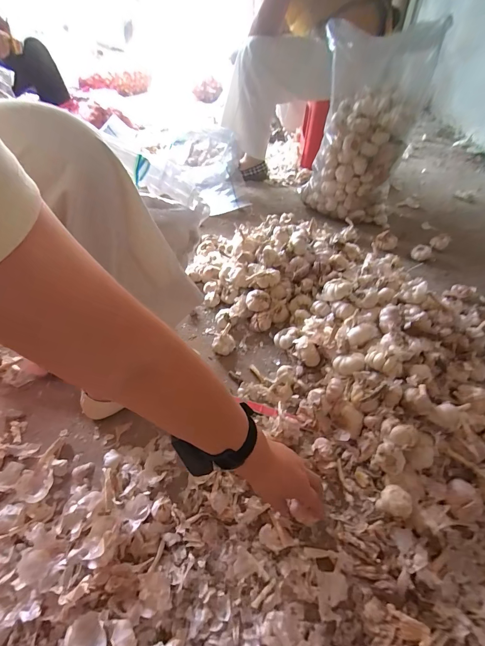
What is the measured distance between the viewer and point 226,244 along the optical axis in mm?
994

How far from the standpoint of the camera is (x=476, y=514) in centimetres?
44.1

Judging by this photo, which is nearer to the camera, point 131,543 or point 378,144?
point 131,543

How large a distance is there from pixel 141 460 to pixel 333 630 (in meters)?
0.357

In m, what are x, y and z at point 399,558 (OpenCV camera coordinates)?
(0.221, 0.331, 0.423)

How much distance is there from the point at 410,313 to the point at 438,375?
138mm

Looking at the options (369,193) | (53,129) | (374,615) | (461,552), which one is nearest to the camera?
(53,129)

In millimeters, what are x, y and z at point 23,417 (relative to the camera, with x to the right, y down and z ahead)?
(-429, 185, 589)

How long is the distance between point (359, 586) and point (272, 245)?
2.306ft

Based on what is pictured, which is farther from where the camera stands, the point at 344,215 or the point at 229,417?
the point at 344,215

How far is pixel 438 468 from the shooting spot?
48.9cm

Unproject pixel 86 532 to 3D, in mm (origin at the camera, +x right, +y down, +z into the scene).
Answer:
(-233, 313, 450)

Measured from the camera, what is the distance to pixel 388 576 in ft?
1.350

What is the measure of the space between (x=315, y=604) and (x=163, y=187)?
2.440ft

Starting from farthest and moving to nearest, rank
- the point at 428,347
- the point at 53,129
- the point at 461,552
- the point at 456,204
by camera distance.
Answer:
1. the point at 456,204
2. the point at 428,347
3. the point at 461,552
4. the point at 53,129

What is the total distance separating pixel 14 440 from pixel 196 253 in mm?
653

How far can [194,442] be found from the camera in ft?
1.109

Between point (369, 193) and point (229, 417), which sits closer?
point (229, 417)

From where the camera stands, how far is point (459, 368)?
615 mm

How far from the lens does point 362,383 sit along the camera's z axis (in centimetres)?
54.7

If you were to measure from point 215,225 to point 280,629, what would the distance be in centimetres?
107.2

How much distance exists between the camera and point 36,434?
574 mm

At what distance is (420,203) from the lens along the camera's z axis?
1.243m
